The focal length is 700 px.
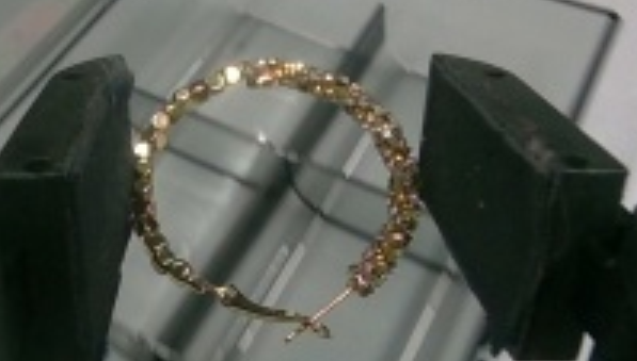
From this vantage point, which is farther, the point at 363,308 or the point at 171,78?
the point at 171,78

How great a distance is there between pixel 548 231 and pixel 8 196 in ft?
0.187

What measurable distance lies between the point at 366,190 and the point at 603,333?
0.125 m

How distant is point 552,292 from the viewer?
0.261ft

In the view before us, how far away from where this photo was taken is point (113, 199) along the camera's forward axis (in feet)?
0.292

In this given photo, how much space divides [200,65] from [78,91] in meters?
0.141

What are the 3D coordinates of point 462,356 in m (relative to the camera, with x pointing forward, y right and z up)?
(0.176, 0.035, -0.043)

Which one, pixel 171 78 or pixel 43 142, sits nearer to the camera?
pixel 43 142

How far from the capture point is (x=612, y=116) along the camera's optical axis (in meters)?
0.216

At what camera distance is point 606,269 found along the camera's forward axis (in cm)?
7.8

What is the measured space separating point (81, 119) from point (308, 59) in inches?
5.87

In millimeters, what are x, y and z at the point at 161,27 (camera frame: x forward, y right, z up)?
(238, -55, 54)

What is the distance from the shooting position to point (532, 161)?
3.04 inches

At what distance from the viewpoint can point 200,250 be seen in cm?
19.0

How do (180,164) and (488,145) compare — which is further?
(180,164)

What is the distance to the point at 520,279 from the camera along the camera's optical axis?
3.16 inches

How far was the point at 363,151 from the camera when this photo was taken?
20.9cm

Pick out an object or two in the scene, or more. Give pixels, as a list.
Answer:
- gold beaded hoop earring (283,75)
- open clear grey box (523,27)
